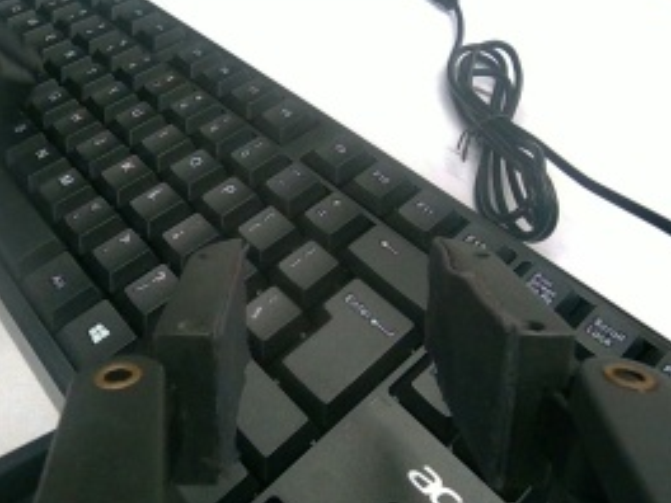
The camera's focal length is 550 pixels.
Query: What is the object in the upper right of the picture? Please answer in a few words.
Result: A bundled black cable
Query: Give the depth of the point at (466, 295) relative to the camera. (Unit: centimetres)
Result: roughly 8.6cm
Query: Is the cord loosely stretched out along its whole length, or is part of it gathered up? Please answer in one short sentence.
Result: Part of the cord is gathered up into a looped bundle.
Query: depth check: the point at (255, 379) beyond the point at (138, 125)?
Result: no
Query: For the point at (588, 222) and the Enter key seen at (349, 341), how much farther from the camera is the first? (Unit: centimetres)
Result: roughly 6.0cm
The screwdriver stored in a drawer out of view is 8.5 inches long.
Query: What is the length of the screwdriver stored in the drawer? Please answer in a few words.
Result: 8.5 inches
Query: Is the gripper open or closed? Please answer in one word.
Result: Open
